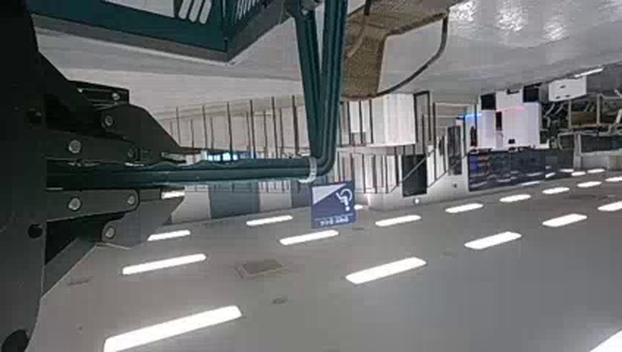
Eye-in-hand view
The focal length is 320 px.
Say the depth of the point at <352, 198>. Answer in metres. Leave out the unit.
4.280
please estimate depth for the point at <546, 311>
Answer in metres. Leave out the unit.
3.036
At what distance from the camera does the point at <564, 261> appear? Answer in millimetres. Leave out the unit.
4126
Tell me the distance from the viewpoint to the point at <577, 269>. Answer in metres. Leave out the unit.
3.902
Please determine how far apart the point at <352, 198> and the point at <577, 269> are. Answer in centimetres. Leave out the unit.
288.8
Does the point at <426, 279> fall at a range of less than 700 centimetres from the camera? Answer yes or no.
Yes.
